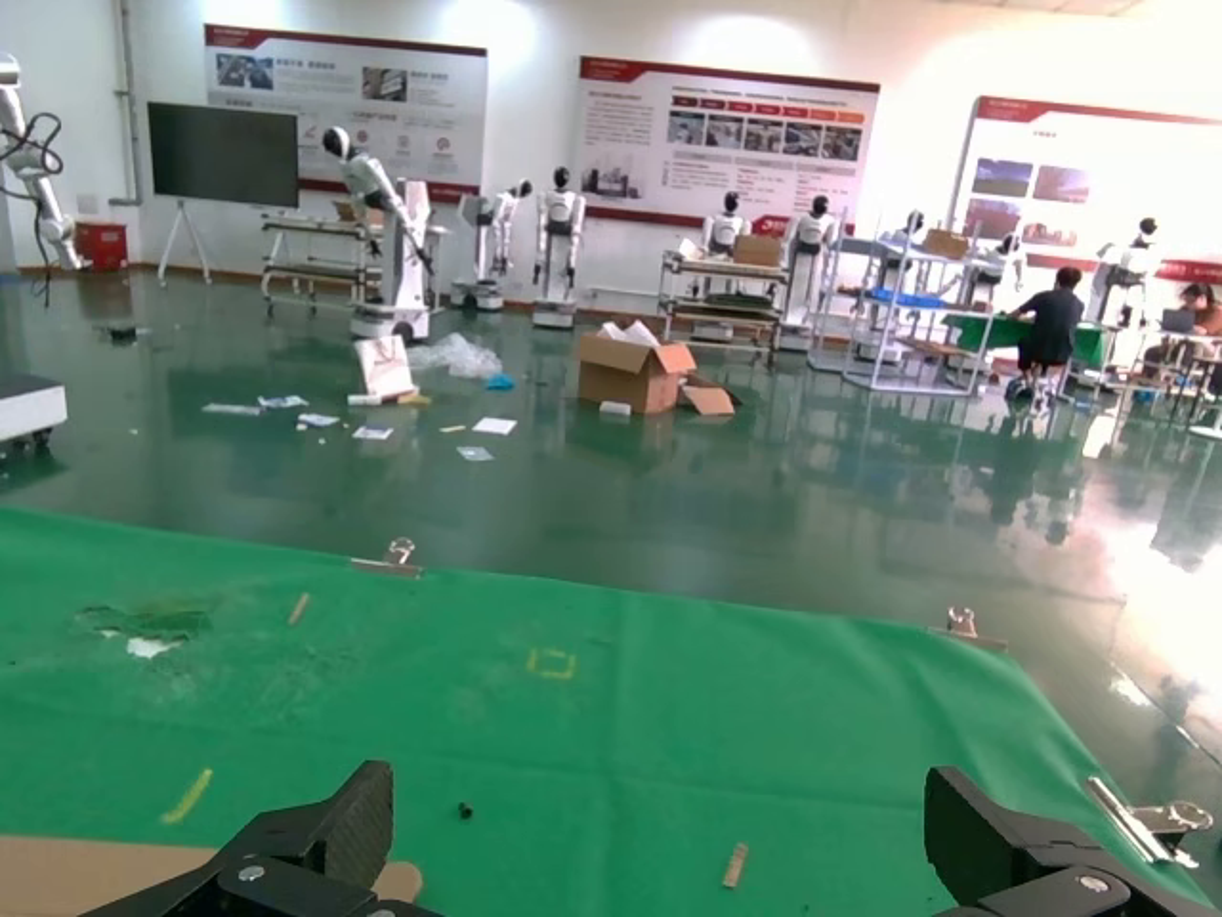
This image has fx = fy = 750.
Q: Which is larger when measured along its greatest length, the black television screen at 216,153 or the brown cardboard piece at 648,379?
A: The black television screen
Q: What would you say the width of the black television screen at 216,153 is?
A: Around 0.824 m
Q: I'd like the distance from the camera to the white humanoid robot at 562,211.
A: Around 6.463 m
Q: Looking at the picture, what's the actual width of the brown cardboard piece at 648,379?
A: Around 0.371 m
